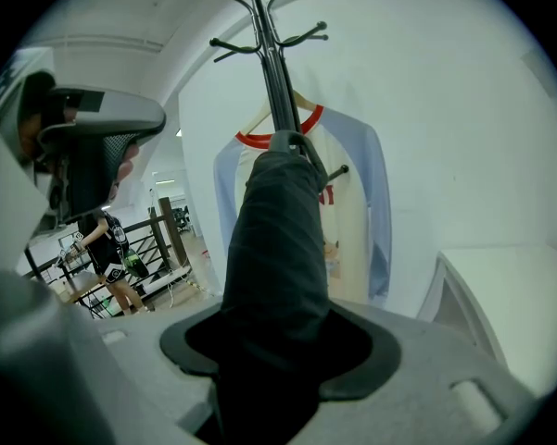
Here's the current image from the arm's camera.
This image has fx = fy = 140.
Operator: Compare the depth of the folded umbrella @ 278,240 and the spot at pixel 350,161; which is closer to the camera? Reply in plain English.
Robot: The folded umbrella @ 278,240 is closest.
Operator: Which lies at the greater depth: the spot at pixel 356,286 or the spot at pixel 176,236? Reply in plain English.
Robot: It's the spot at pixel 176,236.
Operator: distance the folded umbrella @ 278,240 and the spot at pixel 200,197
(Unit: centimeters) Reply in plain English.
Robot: Around 117.0 cm, point to point.
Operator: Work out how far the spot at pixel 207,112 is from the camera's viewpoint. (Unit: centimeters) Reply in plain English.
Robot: Depth: 76.5 cm.
